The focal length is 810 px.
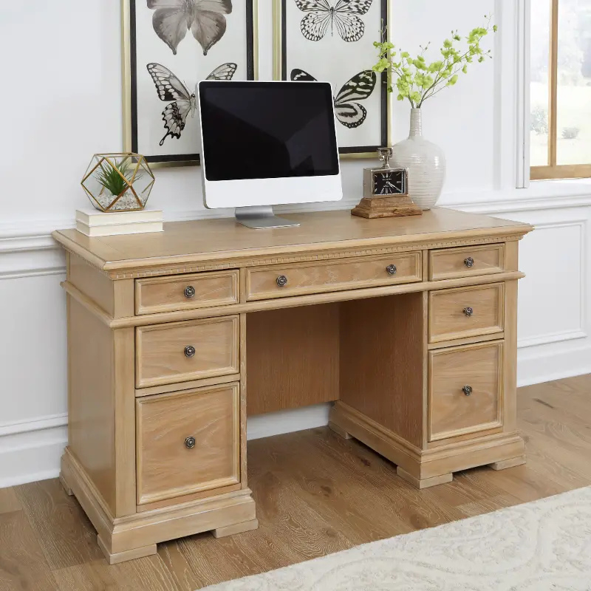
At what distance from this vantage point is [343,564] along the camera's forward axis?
6.60 feet

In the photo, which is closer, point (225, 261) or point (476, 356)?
point (225, 261)

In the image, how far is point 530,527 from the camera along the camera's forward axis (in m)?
2.18

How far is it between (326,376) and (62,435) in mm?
928

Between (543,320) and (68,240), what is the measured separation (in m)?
2.05

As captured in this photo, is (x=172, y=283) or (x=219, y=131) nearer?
(x=172, y=283)

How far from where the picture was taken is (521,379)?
3377 millimetres

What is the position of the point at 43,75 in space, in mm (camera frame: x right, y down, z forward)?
(-727, -635, 2340)

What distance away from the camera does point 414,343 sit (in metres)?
2.46

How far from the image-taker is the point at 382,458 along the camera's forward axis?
2.69 meters

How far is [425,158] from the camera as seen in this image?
272 cm

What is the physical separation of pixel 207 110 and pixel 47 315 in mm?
791

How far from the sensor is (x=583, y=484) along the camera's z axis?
8.03 feet

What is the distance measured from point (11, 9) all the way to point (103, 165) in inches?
19.5

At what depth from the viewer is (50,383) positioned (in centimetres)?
251

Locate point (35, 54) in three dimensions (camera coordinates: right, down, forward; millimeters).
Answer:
(-745, -692, 2320)

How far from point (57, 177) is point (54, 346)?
0.52 m

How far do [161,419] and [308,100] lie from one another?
3.58ft

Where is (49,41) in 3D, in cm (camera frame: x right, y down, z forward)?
(-71, -73, 233)

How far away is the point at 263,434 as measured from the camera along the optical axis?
2863 mm

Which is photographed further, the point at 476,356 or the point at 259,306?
the point at 476,356
